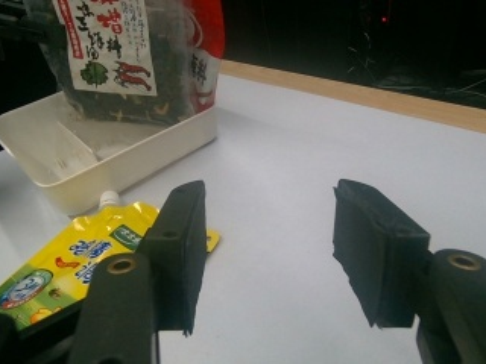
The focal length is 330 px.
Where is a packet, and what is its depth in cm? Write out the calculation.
Location: (134, 69)
Edges: (49, 62), (219, 62)
Apparent size = 219 - 49 = 170 px
Physical size ≈ 19.5 cm
Depth = focal length * physical size / apparent size = 330 * 19.5 / 170 = 37.9 cm
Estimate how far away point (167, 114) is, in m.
0.385
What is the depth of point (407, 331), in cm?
21.8
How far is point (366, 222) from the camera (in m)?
0.077
